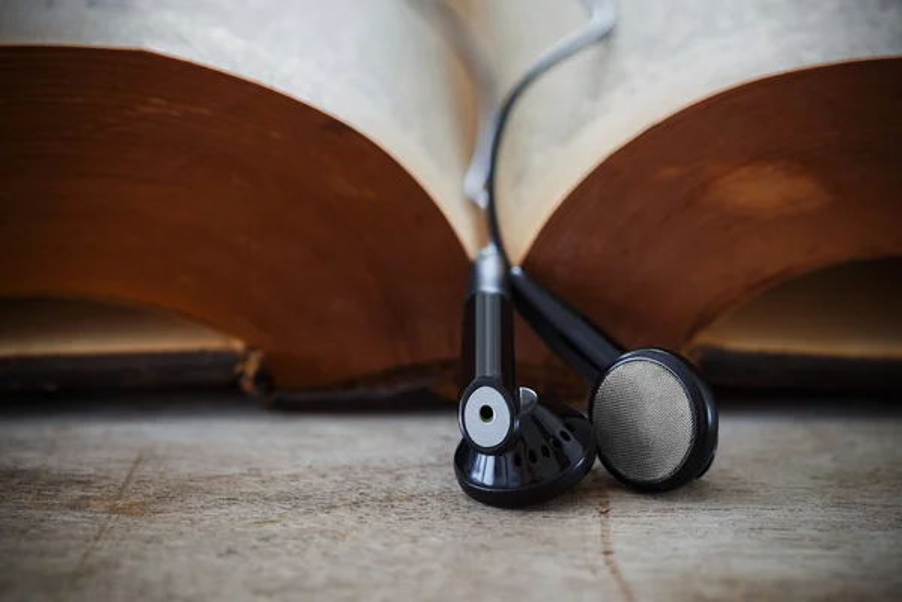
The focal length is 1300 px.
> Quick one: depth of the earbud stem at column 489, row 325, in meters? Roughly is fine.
Its depth is about 0.15 m.
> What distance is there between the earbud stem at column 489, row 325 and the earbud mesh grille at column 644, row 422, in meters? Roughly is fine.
Somewhere around 0.02 m.
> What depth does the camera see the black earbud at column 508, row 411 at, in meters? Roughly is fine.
It's about 0.14 m away.
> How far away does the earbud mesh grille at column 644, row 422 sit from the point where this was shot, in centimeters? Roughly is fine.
Somewhere near 14 cm.
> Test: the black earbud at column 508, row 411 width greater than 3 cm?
nope
